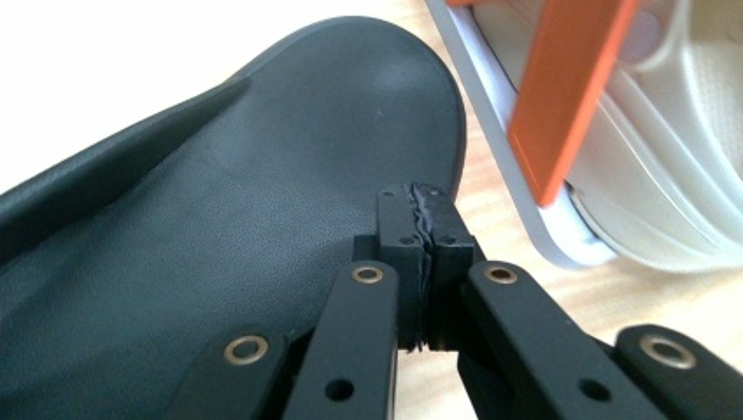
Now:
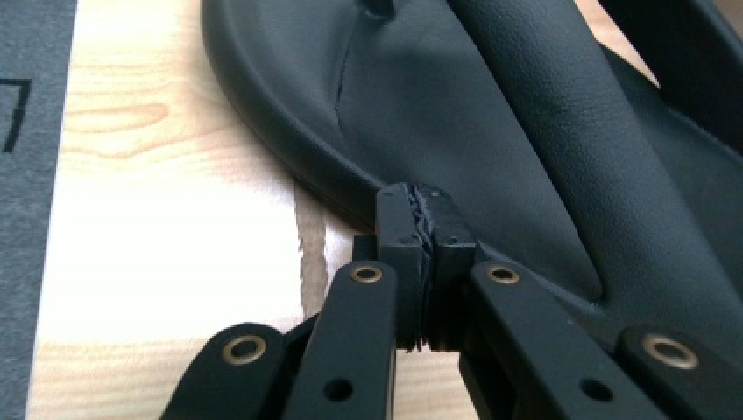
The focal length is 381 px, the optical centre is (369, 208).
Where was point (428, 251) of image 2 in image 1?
on the gripper
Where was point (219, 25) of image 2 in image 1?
out of view
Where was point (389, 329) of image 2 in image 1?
on the gripper
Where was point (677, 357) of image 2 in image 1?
on the gripper
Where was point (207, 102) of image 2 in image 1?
out of view
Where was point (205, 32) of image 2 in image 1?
out of view
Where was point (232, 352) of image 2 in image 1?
on the gripper
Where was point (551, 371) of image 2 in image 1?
on the gripper
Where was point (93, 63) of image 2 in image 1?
out of view
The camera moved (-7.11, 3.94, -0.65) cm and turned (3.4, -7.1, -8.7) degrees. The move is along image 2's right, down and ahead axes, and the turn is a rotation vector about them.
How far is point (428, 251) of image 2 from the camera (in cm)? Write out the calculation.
Same point in image 1: it moves with the camera, so can't triangulate
Estimated depth ~ 8.1 cm
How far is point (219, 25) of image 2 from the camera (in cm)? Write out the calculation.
Same point in image 1: out of view, so can't triangulate
Estimated depth ~ 10.5 cm
